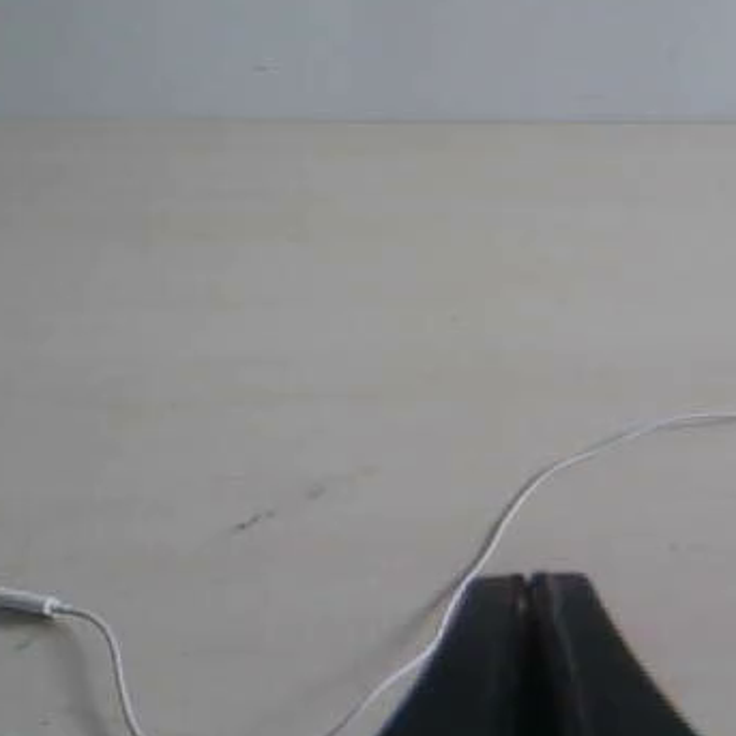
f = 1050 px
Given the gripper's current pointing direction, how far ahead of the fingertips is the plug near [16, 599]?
19.1 cm

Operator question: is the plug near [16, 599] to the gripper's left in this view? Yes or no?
yes

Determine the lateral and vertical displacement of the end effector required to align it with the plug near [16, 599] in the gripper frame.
16.0 cm left, then 11.5 cm down

